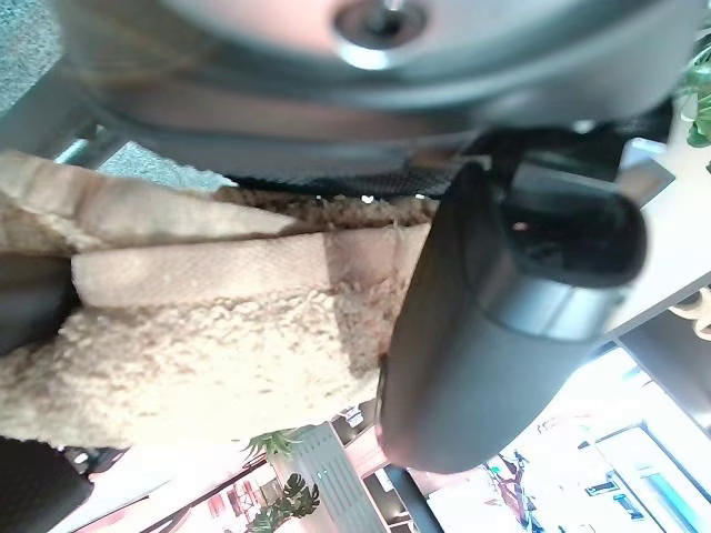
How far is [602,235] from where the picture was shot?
54 millimetres

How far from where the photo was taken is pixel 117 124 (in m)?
0.060

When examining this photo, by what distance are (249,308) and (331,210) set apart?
0.029 m

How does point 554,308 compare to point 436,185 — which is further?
point 436,185

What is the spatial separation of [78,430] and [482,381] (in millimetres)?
96

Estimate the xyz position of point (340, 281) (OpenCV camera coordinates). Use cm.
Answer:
(-0.7, 0.0, 8.0)

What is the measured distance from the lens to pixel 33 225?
0.254 feet

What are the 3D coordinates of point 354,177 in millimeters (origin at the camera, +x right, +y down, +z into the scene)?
(-4, -23, 74)

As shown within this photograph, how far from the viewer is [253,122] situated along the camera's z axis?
0.179 ft

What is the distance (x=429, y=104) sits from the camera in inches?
1.97

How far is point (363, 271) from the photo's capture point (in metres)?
0.083

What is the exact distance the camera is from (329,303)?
8.0 centimetres

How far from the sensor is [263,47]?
0.146ft

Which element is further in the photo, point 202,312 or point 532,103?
point 202,312

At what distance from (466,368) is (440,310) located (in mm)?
11

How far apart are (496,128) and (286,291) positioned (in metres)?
0.053

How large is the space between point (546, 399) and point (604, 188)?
3.9 centimetres

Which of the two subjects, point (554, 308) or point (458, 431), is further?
point (458, 431)

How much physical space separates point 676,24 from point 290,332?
0.081m

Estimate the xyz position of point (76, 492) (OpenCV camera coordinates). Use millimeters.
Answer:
(-115, 83, 131)

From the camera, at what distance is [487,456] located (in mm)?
81
